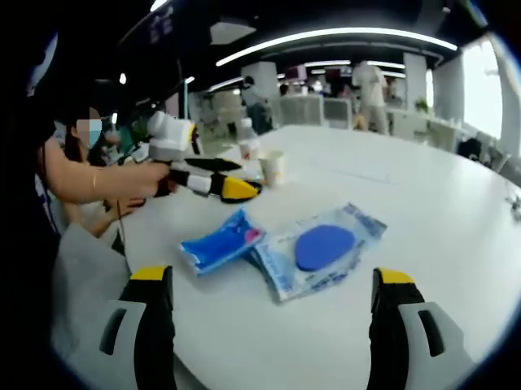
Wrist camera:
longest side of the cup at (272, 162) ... 0.096 m
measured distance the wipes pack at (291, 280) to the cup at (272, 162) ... 0.283 m
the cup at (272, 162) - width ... 0.056 m
